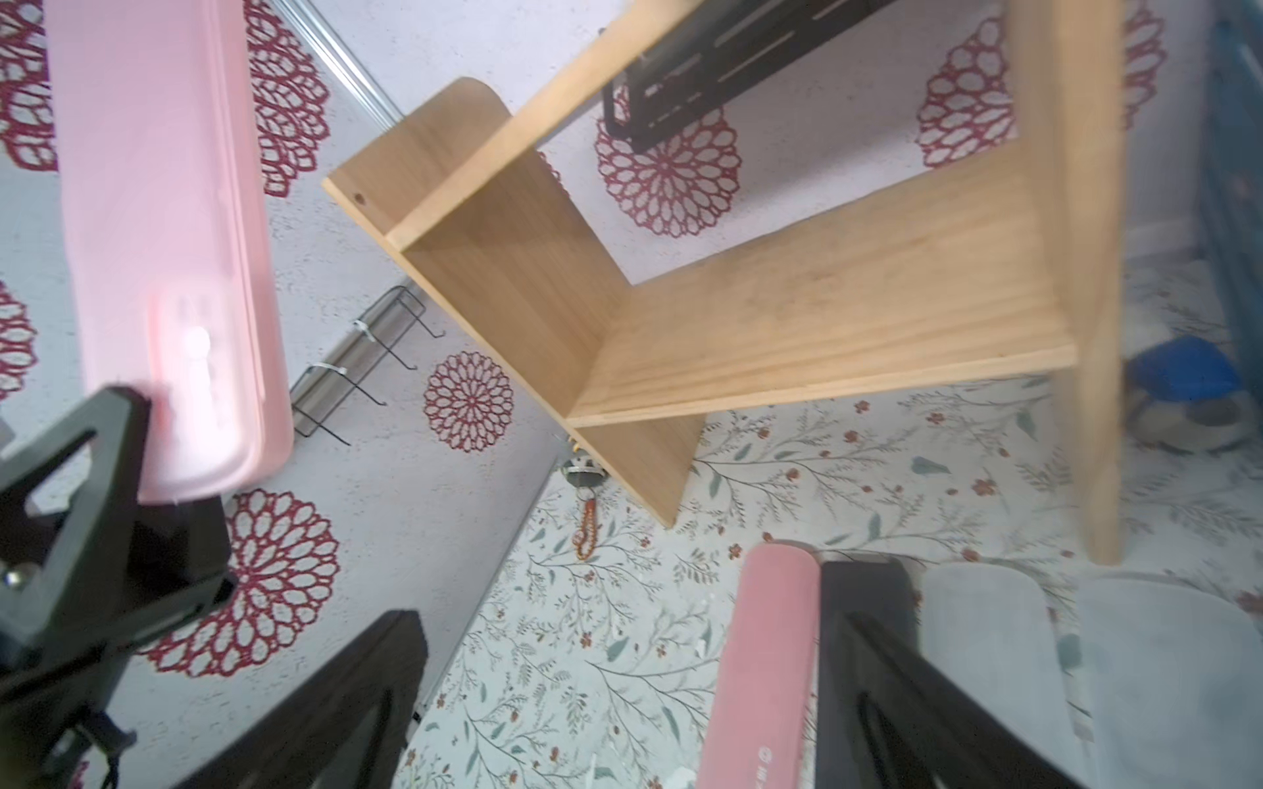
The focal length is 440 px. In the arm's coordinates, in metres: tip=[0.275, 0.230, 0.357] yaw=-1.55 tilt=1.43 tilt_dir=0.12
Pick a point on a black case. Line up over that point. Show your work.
Black case: at (860, 594)
Where the gripper would land: below the picture
Gap right in the picture ≈ 0.015 m
Gap up in the picture ≈ 0.160 m
Picture right, in the arm's axes = (cos(yaw), sin(yaw)) = (cos(-1.55), sin(-1.55)) = (0.021, -1.000)
Picture up, in the arm's axes = (-sin(yaw), cos(yaw)) = (1.000, 0.021)
Move = gap right × picture right + gap up × picture up = 0.015 × (0.021, -1.000) + 0.160 × (1.000, 0.021) = (0.160, -0.012) m
Goal = tip + move = (0.275, 0.230) + (0.160, -0.012) = (0.435, 0.218) m
Length of the move = √(0.160² + (-0.012)²) = 0.160 m
Lined up before the move (within 0.02 m)? 0.160 ≥ 0.02, so no
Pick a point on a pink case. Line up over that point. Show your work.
Pink case: at (758, 649)
Where the gripper would land: below the picture
Gap right in the picture ≈ -0.087 m
Gap up in the picture ≈ 0.147 m
Picture right, in the arm's axes = (cos(yaw), sin(yaw)) = (cos(-1.55), sin(-1.55)) = (0.021, -1.000)
Picture up, in the arm's axes = (-sin(yaw), cos(yaw)) = (1.000, 0.021)
Move = gap right × picture right + gap up × picture up = -0.087 × (0.021, -1.000) + 0.147 × (1.000, 0.021) = (0.145, 0.090) m
Goal = tip + move = (0.275, 0.230) + (0.145, 0.090) = (0.420, 0.320) m
Length of the move = √(0.145² + 0.090²) = 0.171 m
Lined up before the move (within 0.02 m)? 0.171 ≥ 0.02, so no
